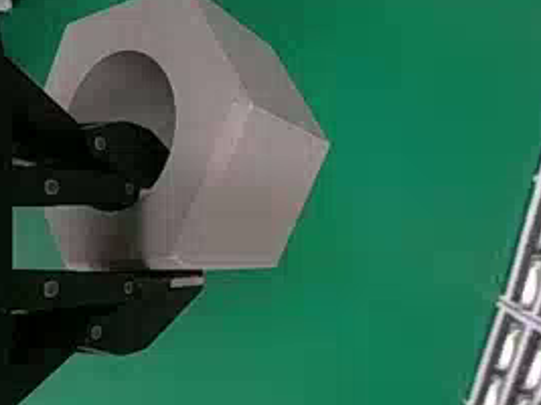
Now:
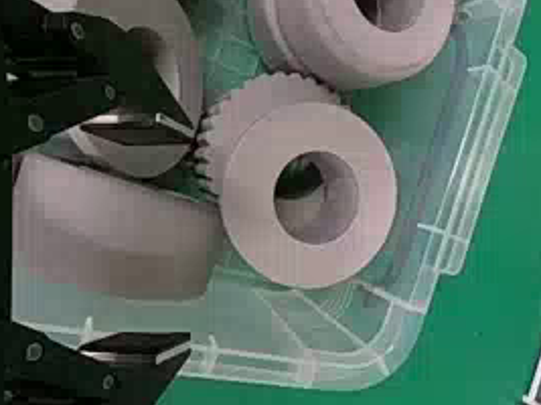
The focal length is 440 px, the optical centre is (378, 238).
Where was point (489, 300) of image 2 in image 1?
out of view
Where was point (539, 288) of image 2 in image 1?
out of view
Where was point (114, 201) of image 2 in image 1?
out of view
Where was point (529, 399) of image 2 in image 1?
out of view
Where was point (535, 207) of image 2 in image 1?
out of view
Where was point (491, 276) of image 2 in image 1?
out of view
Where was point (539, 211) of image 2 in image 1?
out of view
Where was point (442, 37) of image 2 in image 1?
out of view
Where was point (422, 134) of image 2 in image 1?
out of view
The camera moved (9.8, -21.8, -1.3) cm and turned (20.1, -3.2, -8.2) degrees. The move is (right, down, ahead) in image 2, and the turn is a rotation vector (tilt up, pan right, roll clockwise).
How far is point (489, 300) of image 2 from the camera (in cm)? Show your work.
In image 1: out of view, so can't triangulate
Estimated depth ≈ 46.2 cm
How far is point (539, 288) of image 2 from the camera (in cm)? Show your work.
In image 1: out of view, so can't triangulate
Estimated depth ≈ 49.8 cm
